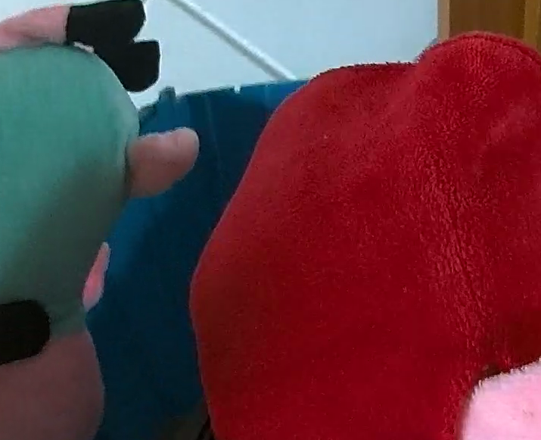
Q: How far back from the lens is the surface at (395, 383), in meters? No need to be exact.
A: About 0.07 m
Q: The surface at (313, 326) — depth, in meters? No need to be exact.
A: About 0.08 m
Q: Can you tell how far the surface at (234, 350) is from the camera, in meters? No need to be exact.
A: About 0.09 m
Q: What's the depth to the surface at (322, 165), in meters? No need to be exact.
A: About 0.09 m
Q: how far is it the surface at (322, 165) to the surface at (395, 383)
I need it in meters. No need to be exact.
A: About 0.04 m
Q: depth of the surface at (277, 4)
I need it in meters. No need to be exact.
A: About 0.68 m
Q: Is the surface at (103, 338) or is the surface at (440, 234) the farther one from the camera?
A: The surface at (103, 338)
